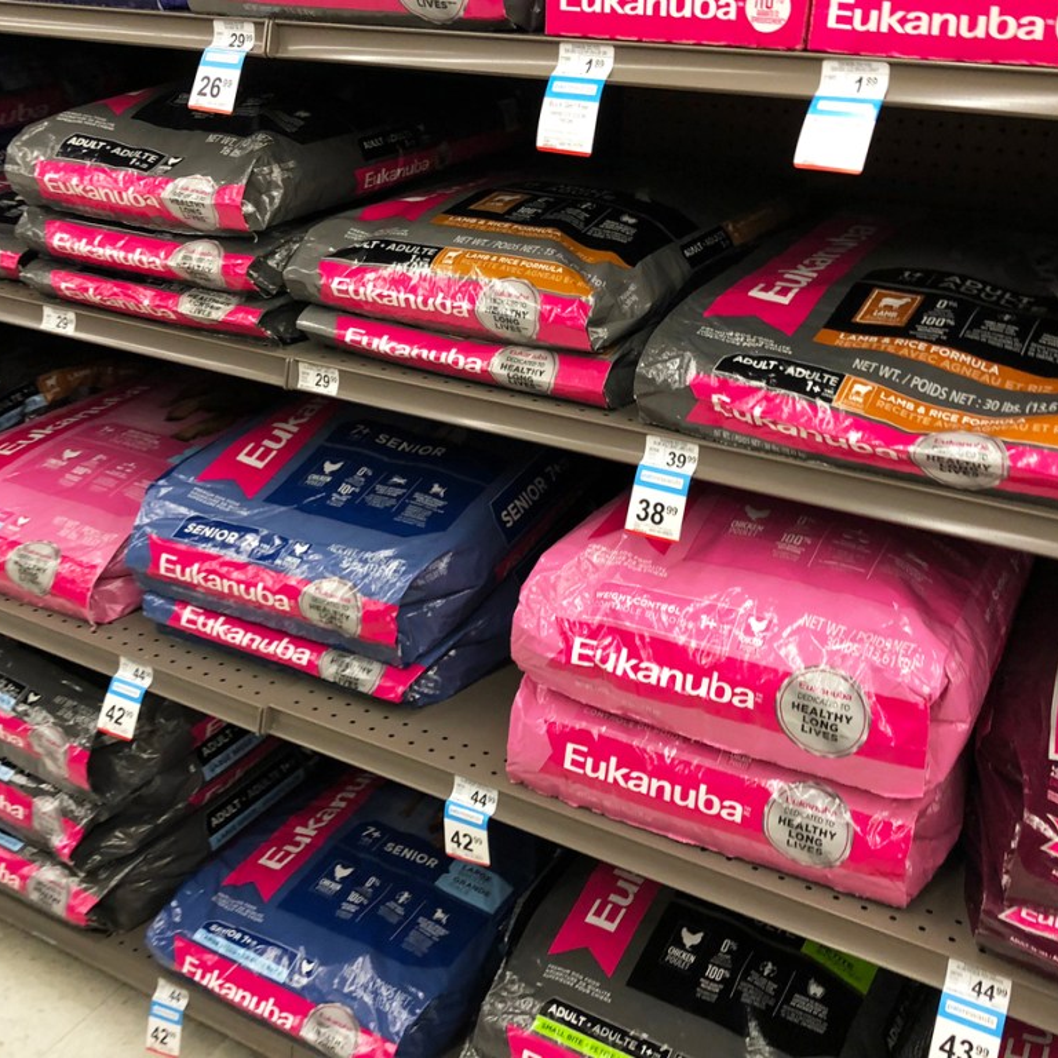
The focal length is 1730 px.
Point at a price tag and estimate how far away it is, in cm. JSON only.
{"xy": [842, 116], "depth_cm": 123.0}
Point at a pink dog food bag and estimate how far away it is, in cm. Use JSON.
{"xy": [779, 634], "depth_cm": 135.5}
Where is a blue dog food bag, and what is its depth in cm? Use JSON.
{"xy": [351, 524], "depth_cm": 165.5}
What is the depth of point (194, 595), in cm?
171.3
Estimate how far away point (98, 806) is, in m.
1.858
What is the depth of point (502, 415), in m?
1.482
